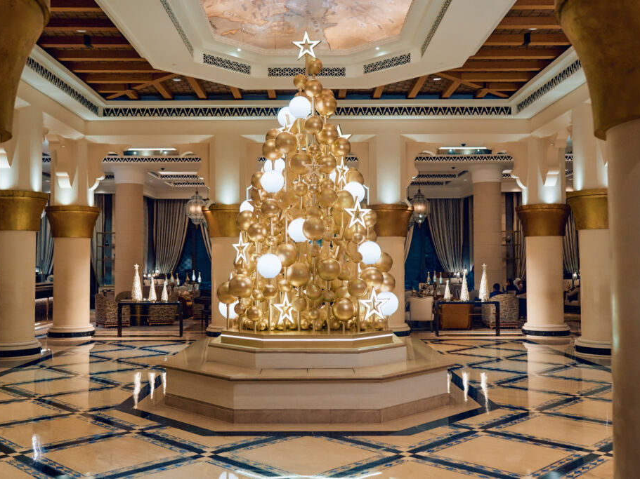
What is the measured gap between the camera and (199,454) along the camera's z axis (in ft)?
12.3

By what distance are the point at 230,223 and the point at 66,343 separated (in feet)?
10.5

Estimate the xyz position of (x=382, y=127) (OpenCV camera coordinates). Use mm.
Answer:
(1021, -1838, 9792)

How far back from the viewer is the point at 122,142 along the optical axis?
9981mm

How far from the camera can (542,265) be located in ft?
32.2

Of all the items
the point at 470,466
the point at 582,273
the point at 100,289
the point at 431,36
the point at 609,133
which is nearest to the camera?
the point at 609,133

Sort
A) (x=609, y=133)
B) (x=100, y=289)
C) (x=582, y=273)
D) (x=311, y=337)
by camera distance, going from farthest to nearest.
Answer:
(x=100, y=289) > (x=582, y=273) > (x=311, y=337) > (x=609, y=133)

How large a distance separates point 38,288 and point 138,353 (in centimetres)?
653

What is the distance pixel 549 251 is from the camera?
984cm

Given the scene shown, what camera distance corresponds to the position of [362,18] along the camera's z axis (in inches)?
281

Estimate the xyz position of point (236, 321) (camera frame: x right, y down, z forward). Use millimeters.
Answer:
(-789, 775, 5616)

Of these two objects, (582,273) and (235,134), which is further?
(235,134)

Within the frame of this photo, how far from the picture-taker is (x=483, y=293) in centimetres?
1113

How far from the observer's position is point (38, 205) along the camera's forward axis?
25.9ft

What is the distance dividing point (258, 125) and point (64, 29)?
377 cm

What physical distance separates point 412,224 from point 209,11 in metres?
9.83

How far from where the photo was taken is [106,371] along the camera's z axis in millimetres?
6847

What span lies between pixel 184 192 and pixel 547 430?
16.2 m

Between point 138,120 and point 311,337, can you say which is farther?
point 138,120

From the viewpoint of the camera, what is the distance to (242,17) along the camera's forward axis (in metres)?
7.00

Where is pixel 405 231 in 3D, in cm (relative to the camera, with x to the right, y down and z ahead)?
(141, -14, 985)

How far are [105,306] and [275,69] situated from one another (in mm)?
6031
